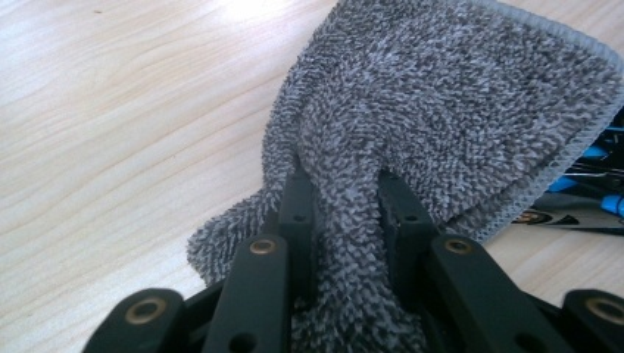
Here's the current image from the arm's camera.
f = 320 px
| spatial distance point (144, 234) to the grey cloth at (442, 94) | 135 millimeters. |
| farther item, the grey cloth at (442, 94) vs point (261, 33) | Point (261, 33). |
| distance between point (47, 116) and point (527, 271) | 243 millimeters. |
| lens-to-point (527, 271) distance | 138 millimeters. |
